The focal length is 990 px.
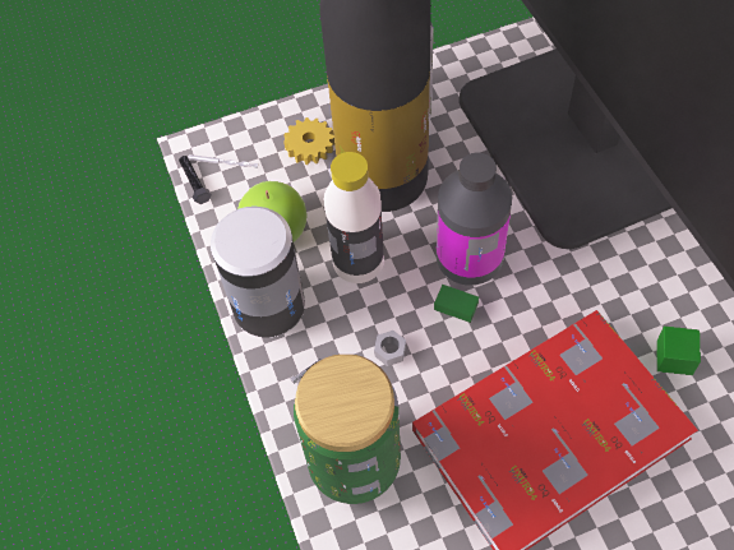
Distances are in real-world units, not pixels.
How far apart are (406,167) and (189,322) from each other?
99.2 centimetres

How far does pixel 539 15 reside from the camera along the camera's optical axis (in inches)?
36.95

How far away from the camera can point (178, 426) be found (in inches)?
67.25

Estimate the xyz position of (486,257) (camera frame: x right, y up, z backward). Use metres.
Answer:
(0.106, 0.016, -0.868)

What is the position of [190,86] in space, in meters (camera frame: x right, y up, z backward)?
(-0.372, 0.399, -2.079)

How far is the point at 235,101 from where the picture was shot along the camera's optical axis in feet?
6.737

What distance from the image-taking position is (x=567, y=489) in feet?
2.596

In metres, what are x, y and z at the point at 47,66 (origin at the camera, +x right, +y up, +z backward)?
(-0.686, 0.448, -2.121)

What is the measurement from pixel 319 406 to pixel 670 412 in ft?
1.001

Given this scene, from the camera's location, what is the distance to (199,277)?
1.850 m

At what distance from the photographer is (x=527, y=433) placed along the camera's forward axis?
815 mm

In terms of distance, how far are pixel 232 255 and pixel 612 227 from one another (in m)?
0.362

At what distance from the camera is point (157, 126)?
202.9cm

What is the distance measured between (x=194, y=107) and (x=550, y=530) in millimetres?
1464

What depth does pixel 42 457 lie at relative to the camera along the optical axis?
1.692 meters

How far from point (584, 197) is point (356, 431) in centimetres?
37.0

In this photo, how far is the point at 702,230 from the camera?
0.806 metres
